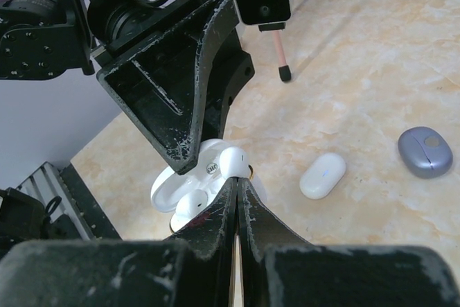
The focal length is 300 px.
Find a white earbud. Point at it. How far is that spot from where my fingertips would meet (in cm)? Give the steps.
Where the fingertips would meet: at (238, 184), depth ≈ 14.9 cm
White earbud: at (234, 168), depth ≈ 15.4 cm
Ahead = object depth − fingertip depth = 15.4 − 14.9 = 0.5 cm
Right of the fingertips ≈ -0.2 cm
Down from the fingertips ≈ -0.7 cm
Distance = √(ahead² + right² + down²) = √(0.5² + (-0.2)² + (-0.7)²) = 0.9 cm
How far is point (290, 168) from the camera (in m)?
0.42
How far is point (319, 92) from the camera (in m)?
0.48
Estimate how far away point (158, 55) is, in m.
0.19
